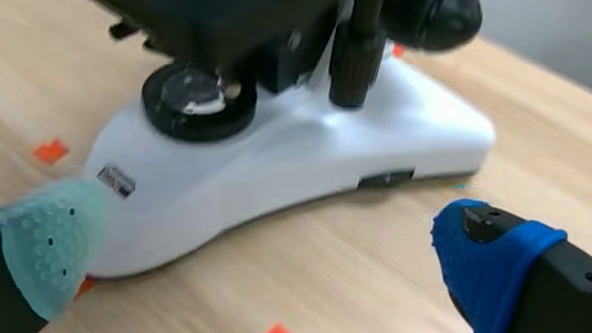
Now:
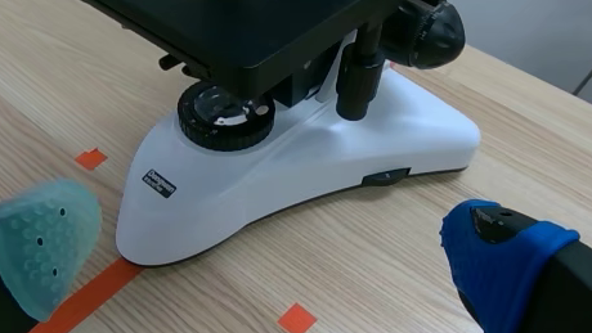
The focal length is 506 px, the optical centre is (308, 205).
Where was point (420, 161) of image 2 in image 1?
[426, 161]
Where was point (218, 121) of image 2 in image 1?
[187, 108]
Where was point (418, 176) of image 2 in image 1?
[425, 180]
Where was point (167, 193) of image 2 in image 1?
[126, 192]
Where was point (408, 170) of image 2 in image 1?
[412, 171]
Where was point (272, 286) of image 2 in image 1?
[249, 303]
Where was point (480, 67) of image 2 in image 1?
[494, 61]
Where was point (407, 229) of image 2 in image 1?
[409, 240]
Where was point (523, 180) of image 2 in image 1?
[542, 187]
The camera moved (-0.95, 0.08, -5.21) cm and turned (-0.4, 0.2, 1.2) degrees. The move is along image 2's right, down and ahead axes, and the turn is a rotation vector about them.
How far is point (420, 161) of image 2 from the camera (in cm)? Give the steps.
In image 1: (426, 161)
Lens distortion: small
Corrected for the turn = (426, 161) rotated by (0.4, -0.2, -1.2) degrees = (423, 155)
Parallax in y = 155 - 161 = -6 px, too small to triangulate
Estimated depth: about 40.3 cm
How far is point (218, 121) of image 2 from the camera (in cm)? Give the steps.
In image 1: (187, 108)
Lens distortion: small
Corrected for the turn = (187, 108) rotated by (0.4, -0.2, -1.2) degrees = (183, 107)
Parallax in x = 183 - 218 = -35 px
Pixels from centre = 183 - 308 = -125 px
Depth = (focal length * move right - pixels from centre * move ahead) / parallax = (506 * (-0.95) - (-125) * (-5.21)) / (-35) = (-480.7 - 651.25) / (-35) = -1131.95 / (-35) = 32.3 cm
